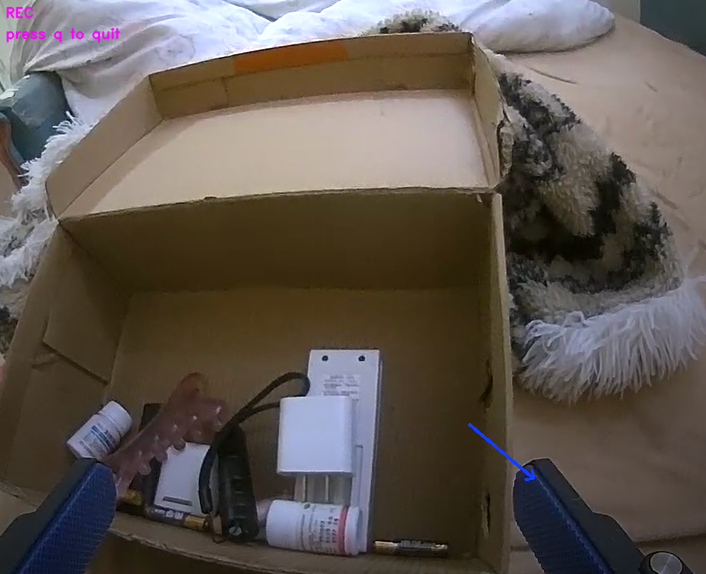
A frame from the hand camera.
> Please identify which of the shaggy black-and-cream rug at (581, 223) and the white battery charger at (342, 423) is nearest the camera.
white battery charger
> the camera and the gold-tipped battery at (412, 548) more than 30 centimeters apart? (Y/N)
N
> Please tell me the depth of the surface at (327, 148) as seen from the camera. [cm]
28.8
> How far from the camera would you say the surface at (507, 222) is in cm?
34.8
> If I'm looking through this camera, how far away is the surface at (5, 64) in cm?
238.5
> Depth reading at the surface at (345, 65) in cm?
36.6
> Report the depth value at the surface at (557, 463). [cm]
26.1
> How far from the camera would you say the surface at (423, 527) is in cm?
24.6
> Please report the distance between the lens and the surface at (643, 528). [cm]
21.6
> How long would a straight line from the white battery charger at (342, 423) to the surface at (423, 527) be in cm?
7.9
